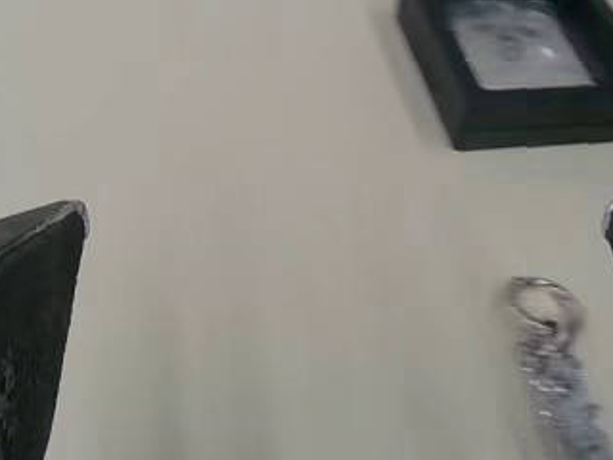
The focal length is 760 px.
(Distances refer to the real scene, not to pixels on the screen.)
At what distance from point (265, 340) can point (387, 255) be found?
1.65 inches

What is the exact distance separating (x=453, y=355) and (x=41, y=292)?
123 mm

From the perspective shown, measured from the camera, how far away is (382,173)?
22.0 centimetres

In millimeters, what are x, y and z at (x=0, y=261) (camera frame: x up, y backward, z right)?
(-3, -75, -31)

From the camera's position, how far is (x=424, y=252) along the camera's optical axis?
205mm

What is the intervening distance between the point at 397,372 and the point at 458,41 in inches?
4.56

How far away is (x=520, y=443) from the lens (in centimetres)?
17.5

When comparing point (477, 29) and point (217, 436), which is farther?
point (477, 29)

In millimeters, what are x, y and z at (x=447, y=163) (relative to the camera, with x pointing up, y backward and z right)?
(20, -226, 42)

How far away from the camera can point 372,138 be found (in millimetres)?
229

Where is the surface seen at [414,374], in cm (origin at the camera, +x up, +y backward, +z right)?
(-3.4, -18.2, 2.5)

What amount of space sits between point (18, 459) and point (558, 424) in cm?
13.5

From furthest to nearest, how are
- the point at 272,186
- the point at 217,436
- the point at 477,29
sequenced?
the point at 477,29 → the point at 272,186 → the point at 217,436

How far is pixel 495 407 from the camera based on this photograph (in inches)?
7.06

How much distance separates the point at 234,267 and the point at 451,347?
5.7cm

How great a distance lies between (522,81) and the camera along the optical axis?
0.24 meters

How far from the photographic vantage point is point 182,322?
182mm

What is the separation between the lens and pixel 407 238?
20.7 centimetres

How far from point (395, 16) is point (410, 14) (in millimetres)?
14

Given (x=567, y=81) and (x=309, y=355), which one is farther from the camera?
(x=567, y=81)

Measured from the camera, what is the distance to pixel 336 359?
18.2 centimetres

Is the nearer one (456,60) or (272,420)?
(272,420)

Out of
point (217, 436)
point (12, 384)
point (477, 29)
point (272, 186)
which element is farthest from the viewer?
point (477, 29)
